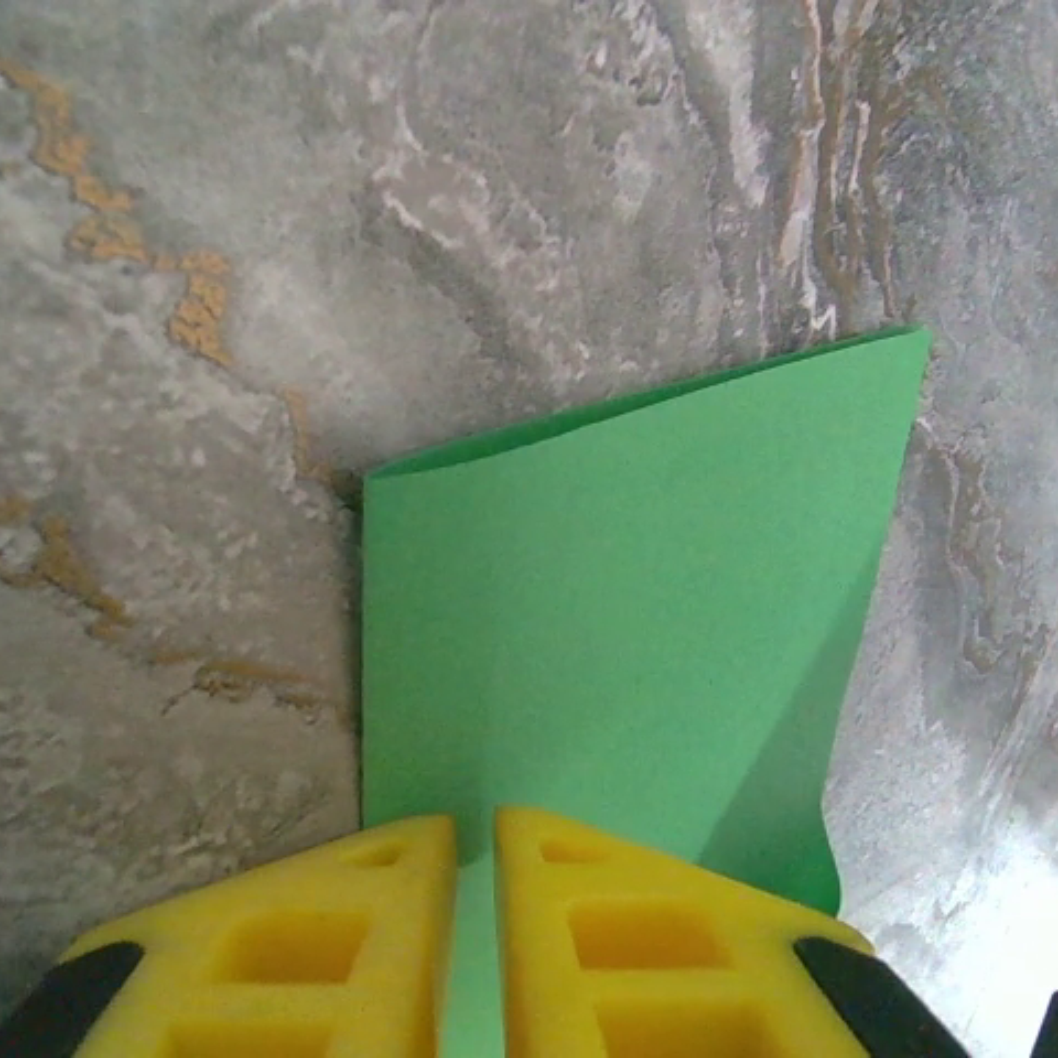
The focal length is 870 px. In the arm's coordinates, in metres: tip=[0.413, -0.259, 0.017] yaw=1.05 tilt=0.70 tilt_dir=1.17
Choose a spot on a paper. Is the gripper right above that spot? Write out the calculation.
Paper: pixel (638, 596)
Spot straight below the gripper: (452, 848)
Error right in the image ~ 0.027 m
Error up in the image ~ 0.022 m
Image right, in the arm's axes = (cos(yaw), sin(yaw)) = (cos(1.05), sin(1.05)) = (0.498, 0.867)
Image up, in the arm's axes = (-sin(yaw), cos(yaw)) = (-0.867, 0.498)
Move = error right * image right + error up * image up = 0.027 * (0.498, 0.867) + 0.022 * (-0.867, 0.498) = (-0.006, 0.034) m
New position = tip + move = (0.413, -0.259) + (-0.006, 0.034) = (0.407, -0.225) m
Length of the move = sqrt((-0.006)**2 + 0.034**2) = 0.035 m
Lined up (within 0.02 m)? 0.035 >= 0.02, so no
